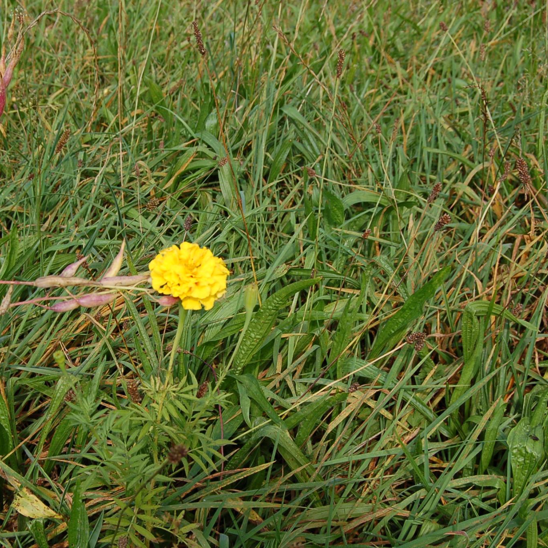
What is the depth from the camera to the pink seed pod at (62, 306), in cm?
84.5
